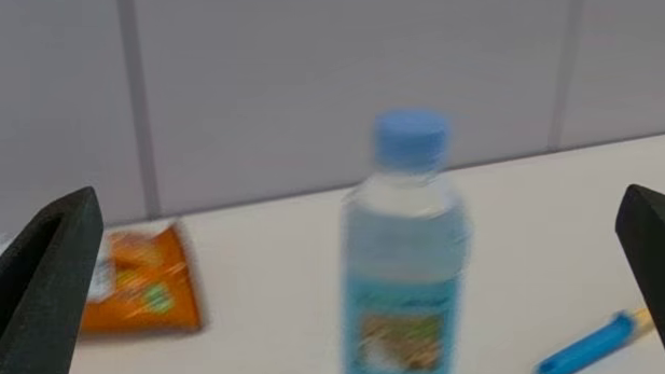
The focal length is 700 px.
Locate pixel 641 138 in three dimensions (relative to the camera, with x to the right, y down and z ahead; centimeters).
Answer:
(32.8, -5.0, 75.1)

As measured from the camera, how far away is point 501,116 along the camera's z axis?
679 millimetres

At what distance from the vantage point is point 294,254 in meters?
0.541

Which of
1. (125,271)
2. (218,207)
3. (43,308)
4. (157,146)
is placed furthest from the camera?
(218,207)

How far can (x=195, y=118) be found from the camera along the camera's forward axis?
0.571m

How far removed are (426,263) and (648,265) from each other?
19.5cm

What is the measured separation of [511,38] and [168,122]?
0.316 metres

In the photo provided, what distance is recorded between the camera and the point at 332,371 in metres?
0.415

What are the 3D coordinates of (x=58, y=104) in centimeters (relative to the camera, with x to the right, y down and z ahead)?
(-20.8, -6.2, 52.7)

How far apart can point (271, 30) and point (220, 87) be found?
0.061 meters

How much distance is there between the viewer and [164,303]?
446mm

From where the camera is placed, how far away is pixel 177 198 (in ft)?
1.957

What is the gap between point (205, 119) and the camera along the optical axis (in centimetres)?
57.4

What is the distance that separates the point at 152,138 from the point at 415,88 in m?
0.235

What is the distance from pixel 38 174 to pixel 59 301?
0.487m

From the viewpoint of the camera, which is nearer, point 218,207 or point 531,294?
point 531,294

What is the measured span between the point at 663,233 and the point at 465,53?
0.544 m

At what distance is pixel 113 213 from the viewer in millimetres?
582

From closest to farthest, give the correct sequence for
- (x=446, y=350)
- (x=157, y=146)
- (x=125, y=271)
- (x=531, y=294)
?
1. (x=446, y=350)
2. (x=125, y=271)
3. (x=531, y=294)
4. (x=157, y=146)

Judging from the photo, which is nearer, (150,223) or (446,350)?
(446,350)

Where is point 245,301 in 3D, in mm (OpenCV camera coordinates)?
(-62, 81, 482)

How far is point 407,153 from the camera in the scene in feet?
0.985

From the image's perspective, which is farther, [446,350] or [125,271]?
[125,271]
